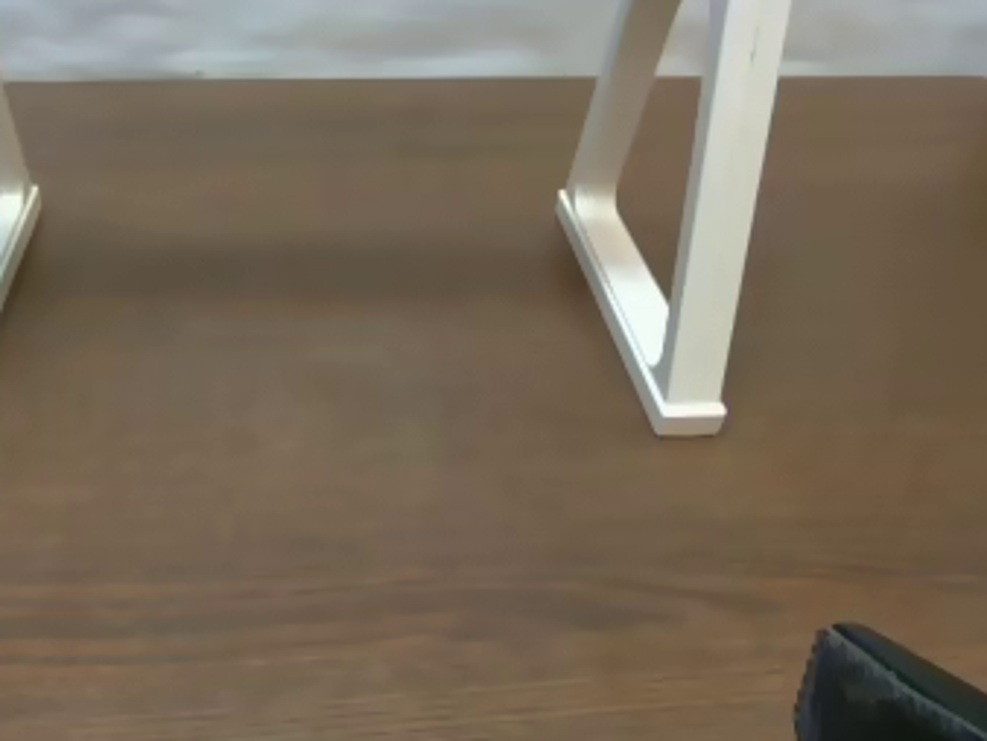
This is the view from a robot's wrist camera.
How far is the white leg seen at <670, 328> from me, looking through this camera?
358 mm
How far is the white leg seen at <670, 328> laterally from where the fingertips are?
Right 105 mm
